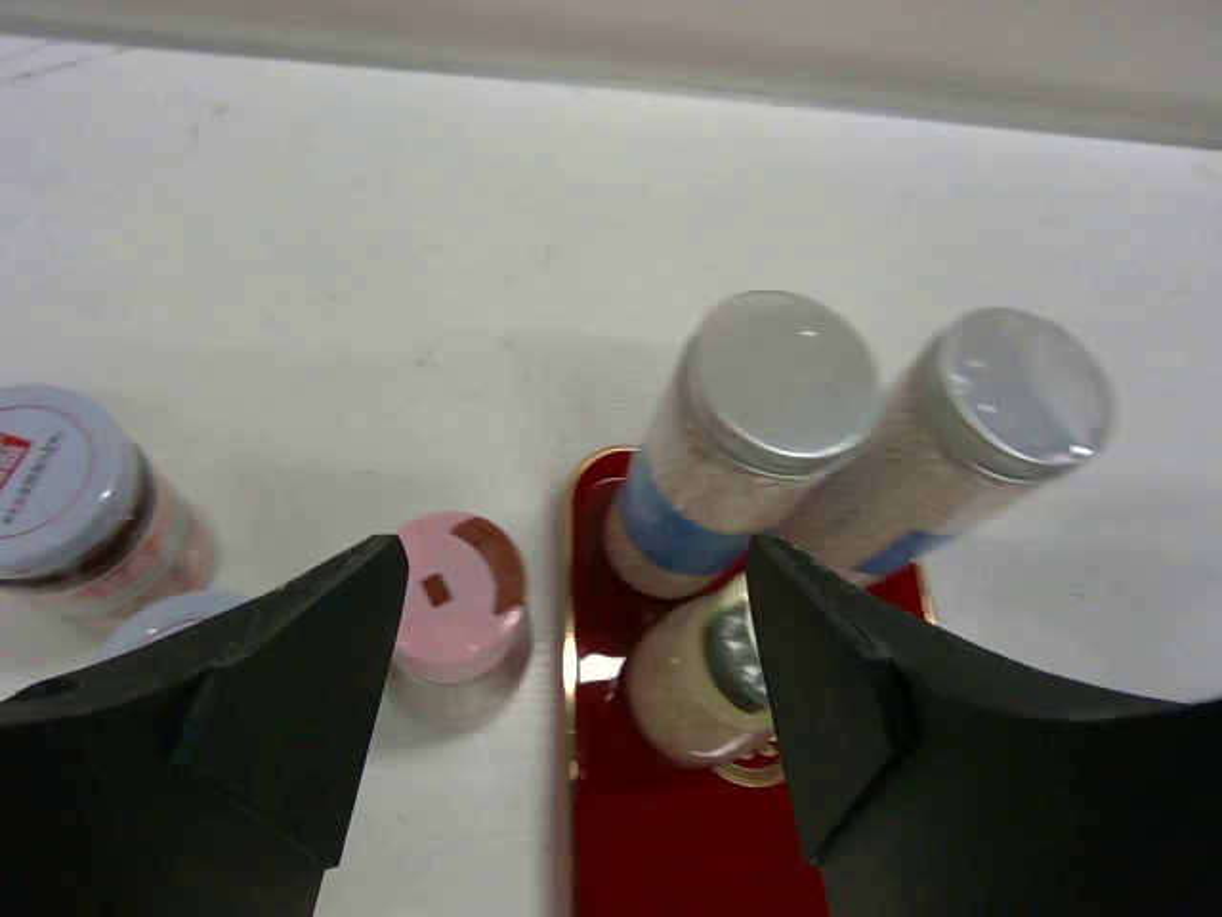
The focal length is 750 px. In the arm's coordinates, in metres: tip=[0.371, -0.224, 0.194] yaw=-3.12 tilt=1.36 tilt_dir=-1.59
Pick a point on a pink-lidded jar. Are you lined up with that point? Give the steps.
Pink-lidded jar: at (464, 629)
Going straight down, the gripper lands at: (505, 702)
Error right in the picture ~ -0.020 m
Error up in the picture ~ 0.002 m
Picture right, in the arm's axes = (cos(yaw), sin(yaw)) = (cos(-3.12), sin(-3.12)) = (-1.000, -0.022)
Picture up, in the arm's axes = (-sin(yaw), cos(yaw)) = (0.022, -1.000)
Move = error right * picture right + error up * picture up = -0.020 * (-1.000, -0.022) + 0.002 * (0.022, -1.000) = (0.020, -0.002) m
Goal = tip + move = (0.371, -0.224) + (0.020, -0.002) = (0.391, -0.226) m
Length of the move = sqrt(0.020**2 + (-0.002)**2) = 0.02010 m
Lined up (within 0.02 m)? 0.02010 >= 0.02, so no
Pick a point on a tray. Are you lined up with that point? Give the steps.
Tray: at (669, 839)
Going straight down, the gripper lands at: (505, 702)
Error right in the picture ~ 0.068 m
Error up in the picture ~ -0.050 m
Picture right, in the arm's axes = (cos(yaw), sin(yaw)) = (cos(-3.12), sin(-3.12)) = (-1.000, -0.022)
Picture up, in the arm's axes = (-sin(yaw), cos(yaw)) = (0.022, -1.000)
Move = error right * picture right + error up * picture up = 0.068 * (-1.000, -0.022) + (-0.050) * (0.022, -1.000) = (-0.069, 0.049) m
Goal = tip + move = (0.371, -0.224) + (-0.069, 0.049) = (0.302, -0.175) m
Length of the move = sqrt((-0.069)**2 + 0.049**2) = 0.085 m
Lined up (within 0.02 m)? 0.085 >= 0.02, so no
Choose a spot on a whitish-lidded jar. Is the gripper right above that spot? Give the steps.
Whitish-lidded jar: at (770, 402)
Going straight down, the gripper lands at: (505, 702)
Error right in the picture ~ 0.059 m
Error up in the picture ~ 0.058 m
Picture right, in the arm's axes = (cos(yaw), sin(yaw)) = (cos(-3.12), sin(-3.12)) = (-1.000, -0.022)
Picture up, in the arm's axes = (-sin(yaw), cos(yaw)) = (0.022, -1.000)
Move = error right * picture right + error up * picture up = 0.059 * (-1.000, -0.022) + 0.058 * (0.022, -1.000) = (-0.058, -0.059) m
Goal = tip + move = (0.371, -0.224) + (-0.058, -0.059) = (0.313, -0.283) m
Length of the move = sqrt((-0.058)**2 + (-0.059)**2) = 0.083 m
Lined up (within 0.02 m)? 0.083 >= 0.02, so no
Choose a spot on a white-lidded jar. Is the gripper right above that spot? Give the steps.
White-lidded jar: at (100, 539)
Going straight down, the gripper lands at: (505, 702)
Error right in the picture ~ -0.132 m
Error up in the picture ~ 0.031 m
Picture right, in the arm's axes = (cos(yaw), sin(yaw)) = (cos(-3.12), sin(-3.12)) = (-1.000, -0.022)
Picture up, in the arm's axes = (-sin(yaw), cos(yaw)) = (0.022, -1.000)
Move = error right * picture right + error up * picture up = -0.132 * (-1.000, -0.022) + 0.031 * (0.022, -1.000) = (0.133, -0.028) m
Goal = tip + move = (0.371, -0.224) + (0.133, -0.028) = (0.504, -0.252) m
Length of the move = sqrt(0.133**2 + (-0.028)**2) = 0.136 m
Lined up (within 0.02 m)? 0.136 >= 0.02, so no
